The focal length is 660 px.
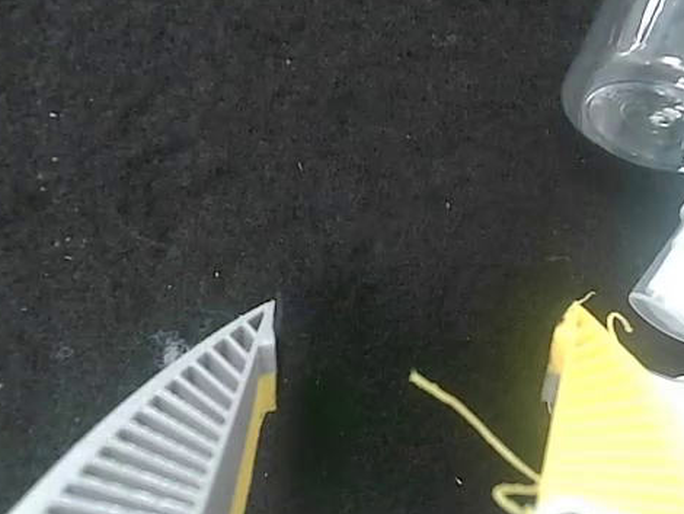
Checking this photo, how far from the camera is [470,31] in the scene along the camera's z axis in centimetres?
15.7

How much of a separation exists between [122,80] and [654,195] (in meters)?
0.125

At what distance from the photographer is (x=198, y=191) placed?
0.481 feet

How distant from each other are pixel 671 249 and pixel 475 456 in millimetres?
63

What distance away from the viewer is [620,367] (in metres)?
0.112

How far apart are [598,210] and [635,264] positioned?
15mm

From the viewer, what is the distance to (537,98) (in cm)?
15.6

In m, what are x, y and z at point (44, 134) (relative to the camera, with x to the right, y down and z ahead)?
(-0.065, -0.027, 0.145)

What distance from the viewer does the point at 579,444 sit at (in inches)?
3.76

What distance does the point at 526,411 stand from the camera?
0.481 ft

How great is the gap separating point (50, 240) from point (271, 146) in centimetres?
5.1

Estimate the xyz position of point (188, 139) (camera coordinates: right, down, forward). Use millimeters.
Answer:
(-34, -26, 148)

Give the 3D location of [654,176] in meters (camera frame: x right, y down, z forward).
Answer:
(0.074, -0.019, 0.156)

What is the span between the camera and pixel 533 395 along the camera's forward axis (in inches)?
5.80

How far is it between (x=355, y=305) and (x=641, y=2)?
85mm

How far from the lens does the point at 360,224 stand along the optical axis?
0.488 ft

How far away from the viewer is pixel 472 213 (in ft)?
0.496

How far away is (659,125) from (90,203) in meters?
0.121
